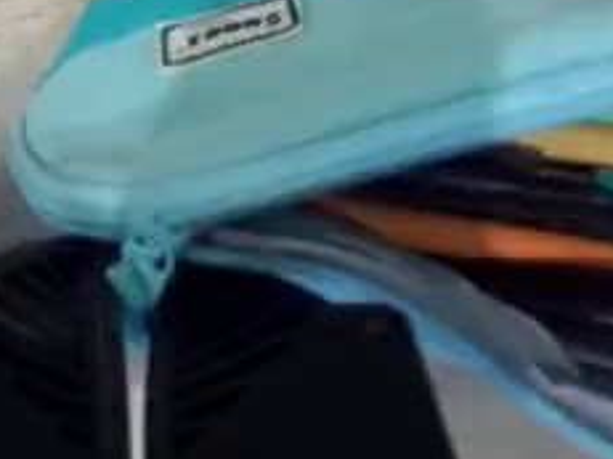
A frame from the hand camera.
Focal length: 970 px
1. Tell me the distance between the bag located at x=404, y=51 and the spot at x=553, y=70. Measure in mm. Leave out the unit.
29
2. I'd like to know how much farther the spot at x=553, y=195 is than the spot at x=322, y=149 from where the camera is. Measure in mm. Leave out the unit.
35
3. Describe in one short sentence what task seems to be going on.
The gripper seems to be opening or closing a light blue case by its zipper pull.
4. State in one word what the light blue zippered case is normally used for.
Storage
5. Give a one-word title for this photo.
Unzipping
